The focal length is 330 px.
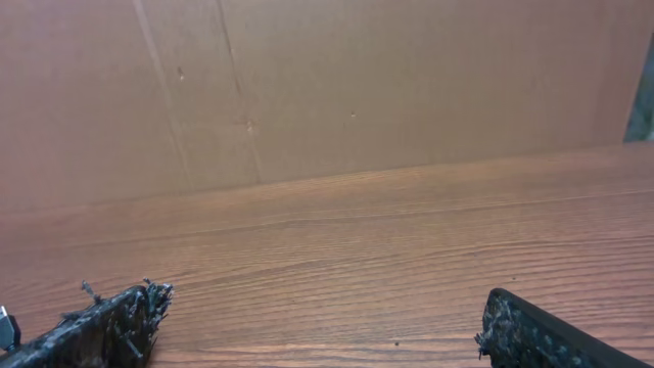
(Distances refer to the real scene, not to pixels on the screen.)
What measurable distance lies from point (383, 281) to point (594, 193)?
33.3 cm

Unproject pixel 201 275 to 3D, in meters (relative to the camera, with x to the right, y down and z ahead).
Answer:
(-0.156, 0.118, 0.420)

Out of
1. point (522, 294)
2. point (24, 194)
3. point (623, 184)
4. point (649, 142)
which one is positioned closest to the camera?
point (522, 294)

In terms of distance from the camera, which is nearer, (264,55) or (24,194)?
(264,55)

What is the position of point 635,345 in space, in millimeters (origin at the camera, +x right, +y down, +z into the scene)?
(242, 127, 257)

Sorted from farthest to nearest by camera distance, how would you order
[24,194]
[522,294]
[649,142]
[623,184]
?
[24,194] > [649,142] > [623,184] > [522,294]

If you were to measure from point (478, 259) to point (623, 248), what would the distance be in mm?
148

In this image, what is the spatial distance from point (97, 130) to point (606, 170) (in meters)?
0.885

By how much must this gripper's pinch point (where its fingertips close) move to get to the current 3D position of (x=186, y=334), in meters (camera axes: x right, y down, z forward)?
(-0.140, 0.120, 0.240)

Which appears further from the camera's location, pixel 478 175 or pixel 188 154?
pixel 188 154

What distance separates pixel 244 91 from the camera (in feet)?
1.933

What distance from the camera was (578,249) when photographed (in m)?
0.359

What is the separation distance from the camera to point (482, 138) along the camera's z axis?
599mm

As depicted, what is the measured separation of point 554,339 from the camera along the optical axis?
6.8 centimetres

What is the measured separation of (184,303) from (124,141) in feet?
1.357

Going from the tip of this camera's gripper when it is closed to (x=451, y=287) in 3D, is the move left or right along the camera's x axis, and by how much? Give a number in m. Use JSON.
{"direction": "right", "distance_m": 0.130}

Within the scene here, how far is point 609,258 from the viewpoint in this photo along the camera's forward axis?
0.341 metres

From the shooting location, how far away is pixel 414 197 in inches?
20.38

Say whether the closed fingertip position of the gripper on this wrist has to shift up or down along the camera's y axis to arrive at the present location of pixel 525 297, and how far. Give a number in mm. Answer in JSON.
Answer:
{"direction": "down", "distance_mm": 75}

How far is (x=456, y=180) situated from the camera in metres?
0.546

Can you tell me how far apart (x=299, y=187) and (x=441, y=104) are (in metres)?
0.292

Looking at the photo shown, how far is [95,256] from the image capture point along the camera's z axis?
50.3cm

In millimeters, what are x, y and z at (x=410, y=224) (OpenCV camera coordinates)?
(117, 57, 452)

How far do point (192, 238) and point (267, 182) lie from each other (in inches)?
7.78

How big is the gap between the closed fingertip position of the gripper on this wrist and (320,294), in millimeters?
278

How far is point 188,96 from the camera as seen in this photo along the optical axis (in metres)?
0.599

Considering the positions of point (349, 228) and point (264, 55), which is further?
point (264, 55)
